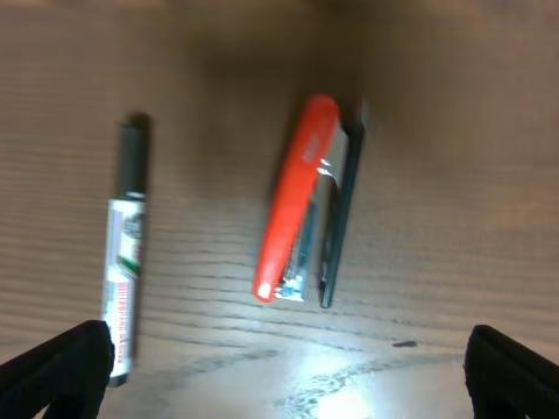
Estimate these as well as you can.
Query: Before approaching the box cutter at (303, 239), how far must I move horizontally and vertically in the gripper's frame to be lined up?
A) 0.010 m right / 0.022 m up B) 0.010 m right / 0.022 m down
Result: B
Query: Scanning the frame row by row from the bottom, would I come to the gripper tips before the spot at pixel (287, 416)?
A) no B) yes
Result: A
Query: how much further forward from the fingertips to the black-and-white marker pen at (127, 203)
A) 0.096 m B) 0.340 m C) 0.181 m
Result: A
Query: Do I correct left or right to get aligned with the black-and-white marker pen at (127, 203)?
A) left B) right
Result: A
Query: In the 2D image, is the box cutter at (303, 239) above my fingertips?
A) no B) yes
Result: B
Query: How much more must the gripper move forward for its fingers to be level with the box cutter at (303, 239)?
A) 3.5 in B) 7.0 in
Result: A
